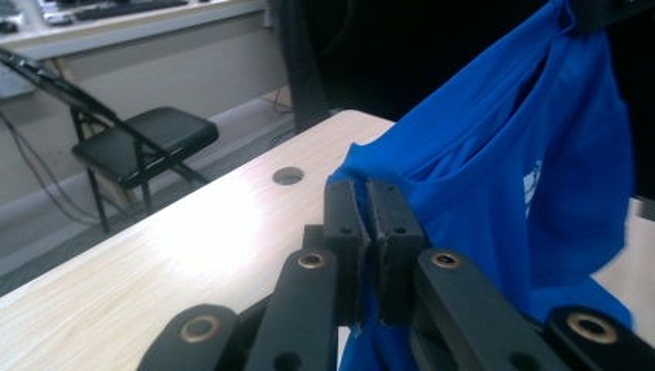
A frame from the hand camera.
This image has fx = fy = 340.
the point at (348, 40) depth from viewpoint ... 52.1 inches.
additional distance the point at (150, 209) beyond the point at (192, 300) ... 28.5 inches.
the point at (152, 173) → the point at (150, 209) length ... 5.1 inches.
farther object (the point at (152, 173) | the point at (178, 68)) ... The point at (178, 68).
the point at (390, 243) depth value ... 2.9 inches.
